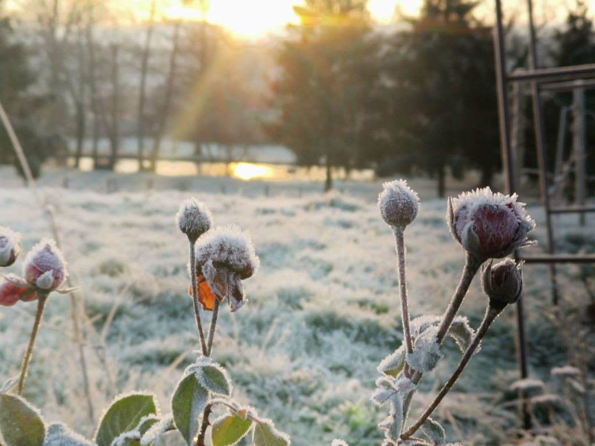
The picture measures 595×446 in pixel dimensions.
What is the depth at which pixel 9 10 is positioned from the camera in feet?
36.1

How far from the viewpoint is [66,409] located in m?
1.52

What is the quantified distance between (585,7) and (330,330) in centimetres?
674

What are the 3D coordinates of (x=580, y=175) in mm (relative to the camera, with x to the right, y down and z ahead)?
(1931, -328, 3709)

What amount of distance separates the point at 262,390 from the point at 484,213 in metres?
1.67

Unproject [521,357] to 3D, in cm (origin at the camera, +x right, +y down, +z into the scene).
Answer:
(62, 37, 150)

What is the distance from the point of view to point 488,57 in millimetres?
10797

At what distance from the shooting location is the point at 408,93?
11.2m

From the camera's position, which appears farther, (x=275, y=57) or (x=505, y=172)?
(x=275, y=57)

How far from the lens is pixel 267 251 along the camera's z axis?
3266 mm

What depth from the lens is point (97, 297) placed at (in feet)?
8.22

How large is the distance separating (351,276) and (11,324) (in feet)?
5.22

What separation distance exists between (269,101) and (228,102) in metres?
5.41

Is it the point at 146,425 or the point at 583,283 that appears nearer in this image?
the point at 146,425

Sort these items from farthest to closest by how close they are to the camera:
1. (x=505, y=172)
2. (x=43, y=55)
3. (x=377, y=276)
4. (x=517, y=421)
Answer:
(x=43, y=55) → (x=377, y=276) → (x=517, y=421) → (x=505, y=172)

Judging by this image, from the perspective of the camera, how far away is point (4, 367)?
5.91 ft

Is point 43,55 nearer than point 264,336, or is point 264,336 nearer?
point 264,336

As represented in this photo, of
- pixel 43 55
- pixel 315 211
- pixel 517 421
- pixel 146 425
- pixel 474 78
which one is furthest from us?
pixel 43 55

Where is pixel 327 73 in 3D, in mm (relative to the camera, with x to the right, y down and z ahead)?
(657, -3286, 11922)

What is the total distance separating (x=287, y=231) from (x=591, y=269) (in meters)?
2.02

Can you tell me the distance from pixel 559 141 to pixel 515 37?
27.9 ft

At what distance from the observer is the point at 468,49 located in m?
10.8

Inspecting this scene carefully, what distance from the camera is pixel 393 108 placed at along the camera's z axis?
11.6 meters
